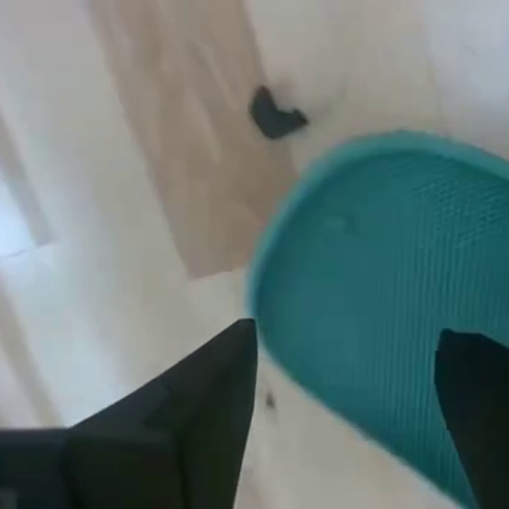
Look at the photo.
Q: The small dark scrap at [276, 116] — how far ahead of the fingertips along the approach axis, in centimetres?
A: 4.3 centimetres
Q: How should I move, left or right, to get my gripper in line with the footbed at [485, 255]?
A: right
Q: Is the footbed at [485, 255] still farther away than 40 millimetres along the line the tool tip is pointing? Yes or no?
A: no
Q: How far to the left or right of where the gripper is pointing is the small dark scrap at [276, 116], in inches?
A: 0.7 inches to the left
